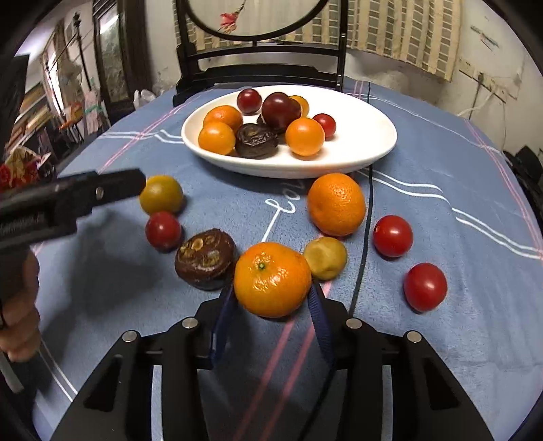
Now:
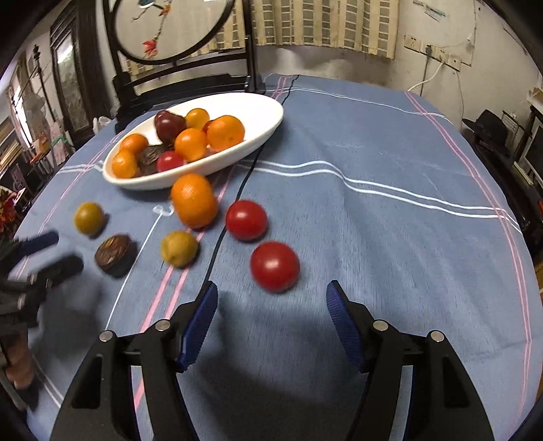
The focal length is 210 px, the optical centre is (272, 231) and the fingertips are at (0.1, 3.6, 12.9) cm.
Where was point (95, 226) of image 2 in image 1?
[170, 210]
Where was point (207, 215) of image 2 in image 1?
[357, 224]
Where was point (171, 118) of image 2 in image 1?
[285, 99]
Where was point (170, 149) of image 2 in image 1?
[277, 134]
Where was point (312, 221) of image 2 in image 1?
[436, 244]
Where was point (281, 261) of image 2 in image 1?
[437, 284]
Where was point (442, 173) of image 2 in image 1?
[504, 211]
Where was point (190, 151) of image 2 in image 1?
[308, 144]
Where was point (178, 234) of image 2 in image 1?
[333, 242]
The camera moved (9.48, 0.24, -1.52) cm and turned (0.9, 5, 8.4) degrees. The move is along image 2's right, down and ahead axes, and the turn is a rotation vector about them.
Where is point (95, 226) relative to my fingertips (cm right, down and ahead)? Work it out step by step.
In image 1: (170, 210)
Lens distortion: too large to triangulate
Depth ≈ 16.6 cm
Right of the camera ≈ -19.1 cm
Down from the camera ≈ -0.5 cm
Offset = (right, down, depth) − fingertips = (-19.1, -0.5, 16.6) − (0.1, 3.6, 12.9) = (-19.2, -4.1, 3.7) cm
Between the fingers? no
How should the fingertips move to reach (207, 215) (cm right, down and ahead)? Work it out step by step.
In image 1: (357, 224)
Lens distortion: small
With the camera's turn undone = (357, 224) rotated by (-0.9, -5, -8.4) degrees = (335, 217)
Shift in x = 335 − 207 = 128 px
Pixels from centre = 335 − 272 = 63 px
Depth = (focal length × move right − pixels from centre × move ahead) / shift = (210 × 9.48 − 63 × (-1.52)) / 128 = (1990.8 − (-95.76)) / 128 = 2086.56 / 128 = 16.3 cm
Right of the camera ≈ -5.2 cm
Down from the camera ≈ -1.3 cm
Offset = (right, down, depth) − fingertips = (-5.2, -1.3, 16.3) − (0.1, 3.6, 12.9) = (-5.3, -4.9, 3.4) cm
Between the fingers? no
